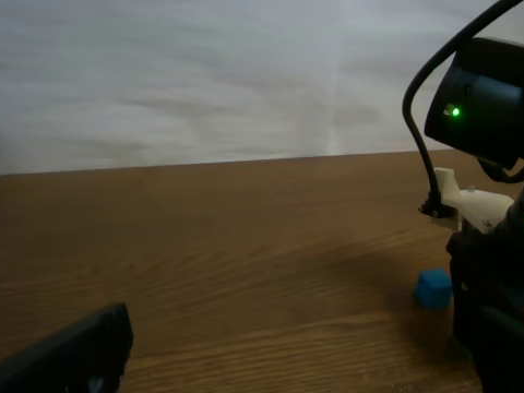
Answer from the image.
Operator: Along the direction of approach, how far does the blue cube lie ahead of the tips? (in inches)
Robot: 8.2 inches
Operator: How far left or right of the fingertips is the blue cube? (in inches)
Robot: Right by 4.8 inches
